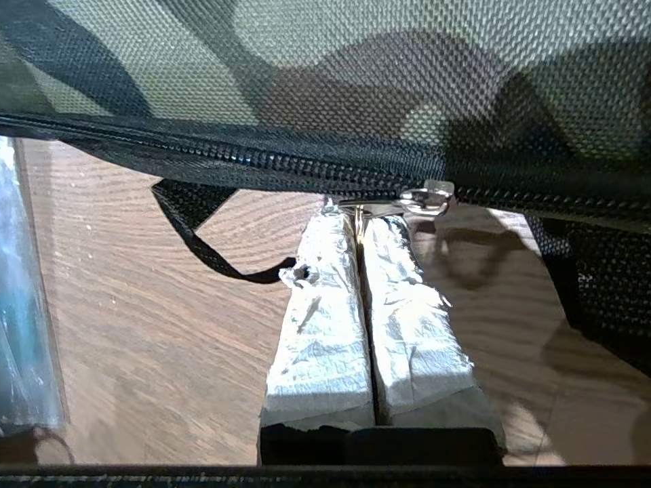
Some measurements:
| closest to lens, the surface at <548, 457> or the surface at <0, 368> | the surface at <548, 457> |
| lens-to-surface at <32, 241> distance | 41.4 cm |
| lens-to-surface at <5, 43> distance | 11.3 cm |
| the surface at <247, 444> depth from viewpoint | 35.4 cm |
